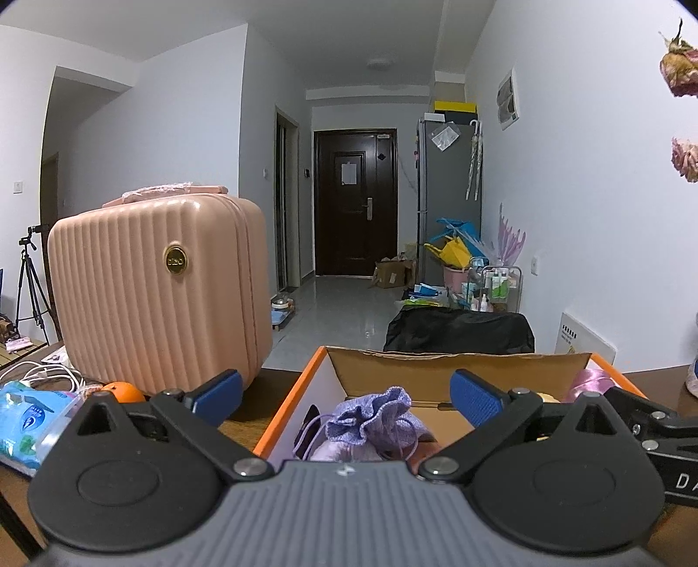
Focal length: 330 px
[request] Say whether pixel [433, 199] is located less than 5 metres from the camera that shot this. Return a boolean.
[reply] True
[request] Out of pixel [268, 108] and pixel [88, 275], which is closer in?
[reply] Pixel [88, 275].
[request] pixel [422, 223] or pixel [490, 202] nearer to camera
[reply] Pixel [490, 202].
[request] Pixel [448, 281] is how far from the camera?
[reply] About 2.52 metres.
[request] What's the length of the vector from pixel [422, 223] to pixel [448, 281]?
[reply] About 0.57 metres.
